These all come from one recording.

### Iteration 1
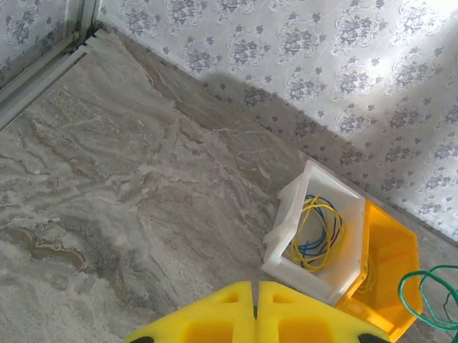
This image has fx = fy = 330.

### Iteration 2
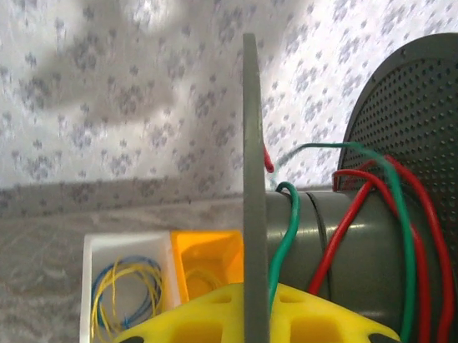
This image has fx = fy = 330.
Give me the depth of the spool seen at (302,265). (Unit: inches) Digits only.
4.5
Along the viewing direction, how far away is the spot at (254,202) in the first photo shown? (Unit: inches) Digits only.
20.4
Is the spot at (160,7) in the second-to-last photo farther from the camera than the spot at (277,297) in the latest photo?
Yes
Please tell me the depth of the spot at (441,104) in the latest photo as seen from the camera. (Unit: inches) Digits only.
4.2
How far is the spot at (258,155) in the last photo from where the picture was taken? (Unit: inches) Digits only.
2.7
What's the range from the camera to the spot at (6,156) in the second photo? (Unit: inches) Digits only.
18.6
